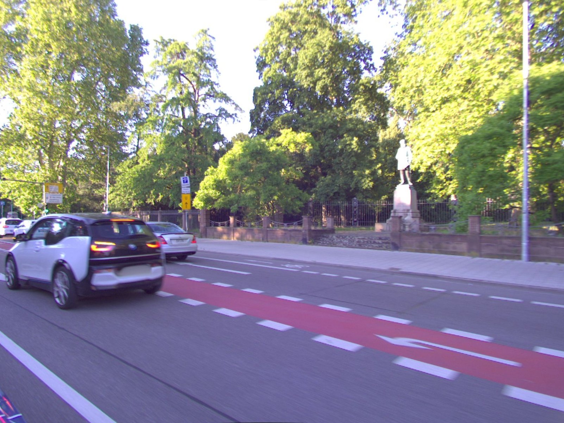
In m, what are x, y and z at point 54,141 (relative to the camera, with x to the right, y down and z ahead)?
(-24.74, -7.35, 36.96)

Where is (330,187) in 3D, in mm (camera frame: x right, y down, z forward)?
(4467, -2203, 33227)

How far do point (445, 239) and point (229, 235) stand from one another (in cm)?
1291

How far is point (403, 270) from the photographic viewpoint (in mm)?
10410

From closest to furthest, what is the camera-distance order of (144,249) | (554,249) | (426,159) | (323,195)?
(144,249), (554,249), (426,159), (323,195)

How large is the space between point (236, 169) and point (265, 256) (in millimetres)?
10728

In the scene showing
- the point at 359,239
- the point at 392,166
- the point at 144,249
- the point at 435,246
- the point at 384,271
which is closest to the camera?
the point at 144,249

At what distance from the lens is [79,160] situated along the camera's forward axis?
39.2 meters

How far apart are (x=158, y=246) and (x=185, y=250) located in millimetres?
646

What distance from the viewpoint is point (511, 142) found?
12.3m

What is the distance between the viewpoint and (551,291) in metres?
8.02

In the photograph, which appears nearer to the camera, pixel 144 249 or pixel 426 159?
pixel 144 249

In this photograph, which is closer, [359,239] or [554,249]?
[554,249]

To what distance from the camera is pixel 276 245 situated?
18435mm

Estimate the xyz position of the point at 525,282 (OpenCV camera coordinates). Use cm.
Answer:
(574, 163, 860)

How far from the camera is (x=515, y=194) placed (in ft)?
49.6

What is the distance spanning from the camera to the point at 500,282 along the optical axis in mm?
8736

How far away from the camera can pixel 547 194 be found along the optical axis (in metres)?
15.9

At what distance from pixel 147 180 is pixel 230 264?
62.0 ft

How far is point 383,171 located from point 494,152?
2073 cm

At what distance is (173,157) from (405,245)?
19235 mm

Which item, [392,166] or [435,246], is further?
[392,166]

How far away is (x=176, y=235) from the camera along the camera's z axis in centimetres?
593
